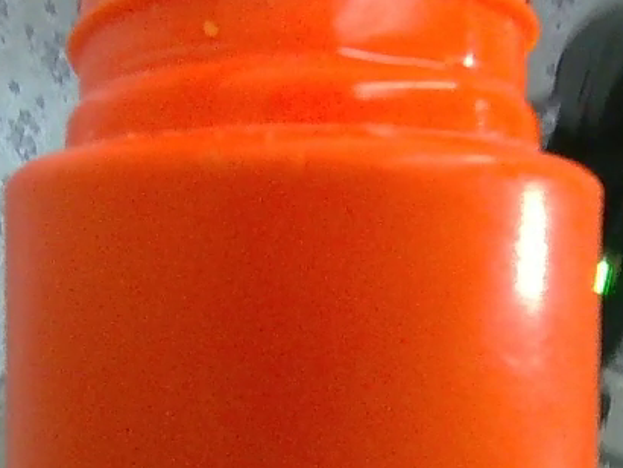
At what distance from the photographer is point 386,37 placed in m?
0.053

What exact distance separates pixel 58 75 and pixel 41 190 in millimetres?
619

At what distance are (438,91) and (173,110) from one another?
0.92 inches

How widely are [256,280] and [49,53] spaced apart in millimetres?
626

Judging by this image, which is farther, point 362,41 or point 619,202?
point 619,202

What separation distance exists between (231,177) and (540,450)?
0.111 ft

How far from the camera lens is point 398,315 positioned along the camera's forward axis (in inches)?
1.80

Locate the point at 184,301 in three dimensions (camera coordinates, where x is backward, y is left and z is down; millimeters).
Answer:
(-46, 10, 5)

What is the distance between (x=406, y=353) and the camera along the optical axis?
4.6 cm

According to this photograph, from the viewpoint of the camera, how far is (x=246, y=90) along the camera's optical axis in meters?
0.051

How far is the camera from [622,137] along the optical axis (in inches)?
7.06

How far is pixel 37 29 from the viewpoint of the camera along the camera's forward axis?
1.872ft

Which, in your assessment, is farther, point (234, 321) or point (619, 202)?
point (619, 202)

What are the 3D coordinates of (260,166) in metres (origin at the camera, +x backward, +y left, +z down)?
(-0.046, 0.004, -0.005)

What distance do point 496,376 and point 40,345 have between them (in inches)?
1.54

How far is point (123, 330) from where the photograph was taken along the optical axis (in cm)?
4.7

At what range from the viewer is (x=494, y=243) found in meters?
0.048

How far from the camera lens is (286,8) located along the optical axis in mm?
52

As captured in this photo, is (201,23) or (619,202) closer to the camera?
(201,23)

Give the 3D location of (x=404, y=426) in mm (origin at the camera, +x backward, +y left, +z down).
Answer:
(-46, -7, 15)

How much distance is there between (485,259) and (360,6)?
0.024 m
